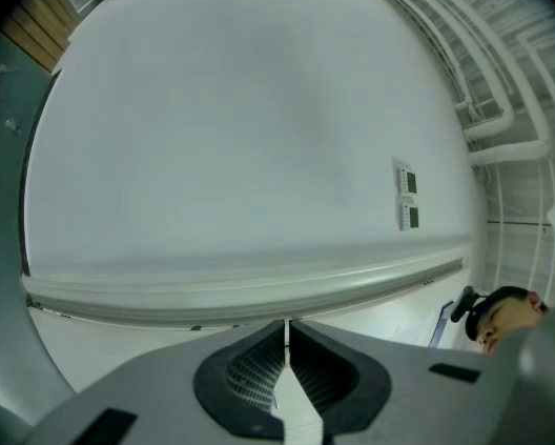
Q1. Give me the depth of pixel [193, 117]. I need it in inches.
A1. 12.3 inches.

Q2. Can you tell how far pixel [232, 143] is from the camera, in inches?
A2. 12.9 inches.

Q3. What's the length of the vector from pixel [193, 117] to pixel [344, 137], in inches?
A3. 14.5 inches.

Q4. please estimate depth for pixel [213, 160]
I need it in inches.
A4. 12.6 inches.

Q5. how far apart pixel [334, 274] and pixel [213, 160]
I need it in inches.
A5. 14.5 inches.

